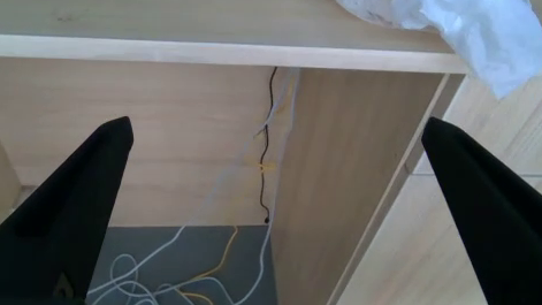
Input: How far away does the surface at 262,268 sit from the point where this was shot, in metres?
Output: Somewhere near 1.175 metres.
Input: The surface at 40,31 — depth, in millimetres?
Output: Maybe 270 millimetres.
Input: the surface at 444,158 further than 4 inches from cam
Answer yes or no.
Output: Yes.
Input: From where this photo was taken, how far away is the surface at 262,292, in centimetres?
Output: About 113.0 centimetres from the camera.
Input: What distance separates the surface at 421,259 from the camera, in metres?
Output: 0.581 metres.
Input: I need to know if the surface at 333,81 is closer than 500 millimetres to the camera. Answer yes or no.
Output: No.
